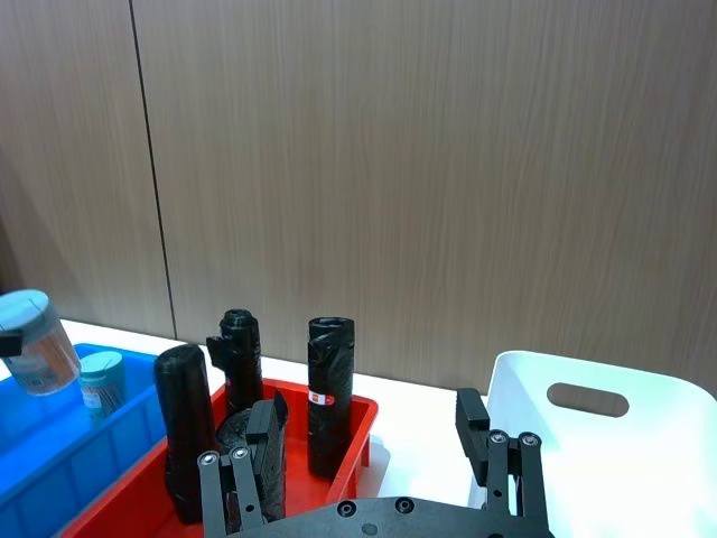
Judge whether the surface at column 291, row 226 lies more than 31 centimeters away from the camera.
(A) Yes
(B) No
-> A
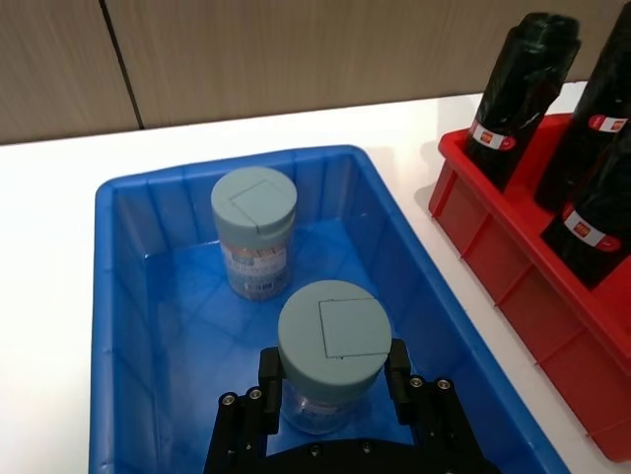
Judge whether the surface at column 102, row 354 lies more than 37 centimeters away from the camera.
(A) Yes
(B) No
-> B
